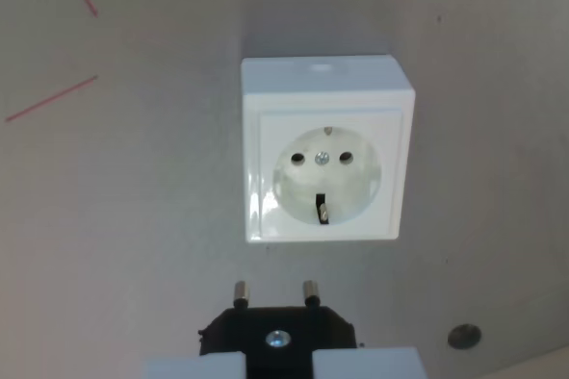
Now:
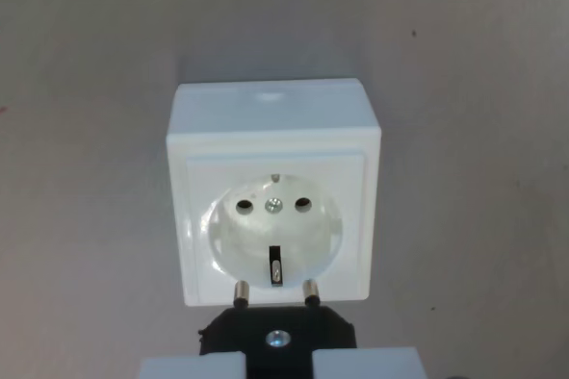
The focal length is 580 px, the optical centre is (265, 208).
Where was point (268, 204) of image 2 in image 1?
[317, 157]
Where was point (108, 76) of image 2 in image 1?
[184, 51]
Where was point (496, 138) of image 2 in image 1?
[505, 110]
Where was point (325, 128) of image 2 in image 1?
[371, 90]
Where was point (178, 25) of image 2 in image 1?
[245, 9]
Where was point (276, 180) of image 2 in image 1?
[329, 133]
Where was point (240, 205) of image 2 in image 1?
[294, 158]
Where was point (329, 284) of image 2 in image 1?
[367, 223]
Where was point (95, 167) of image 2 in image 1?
[167, 129]
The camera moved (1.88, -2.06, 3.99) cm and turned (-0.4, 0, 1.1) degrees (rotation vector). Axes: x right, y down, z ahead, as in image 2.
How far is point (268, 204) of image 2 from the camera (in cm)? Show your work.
In image 1: (317, 157)
Lens distortion: small
With the camera's turn undone = (317, 157) rotated by (0.4, 0, -1.1) degrees = (316, 152)
Parallax in y = 152 - 204 = -52 px
Pixels from centre = 152 - 208 = -56 px
Depth = (focal length × move down - pixels from centre × move ahead) / parallax = (580 × (-2.06) - (-56) × 3.99) / (-52) = (-1194.8 - (-223.44)) / (-52) = -971.36 / (-52) = 18.7 cm
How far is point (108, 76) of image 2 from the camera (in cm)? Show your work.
In image 1: (184, 51)
Lens distortion: small
With the camera's turn undone = (184, 51) rotated by (0.4, 0, -1.1) degrees = (181, 48)
Parallax in x = 181 - 108 = 73 px
Pixels from centre = 181 - 265 = -84 px
Depth = (focal length × move right - pixels from centre × move ahead) / parallax = (580 × 1.88 - (-84) × 3.99) / 73 = (1090.4 - (-335.16)) / 73 = 1425.56 / 73 = 19.5 cm
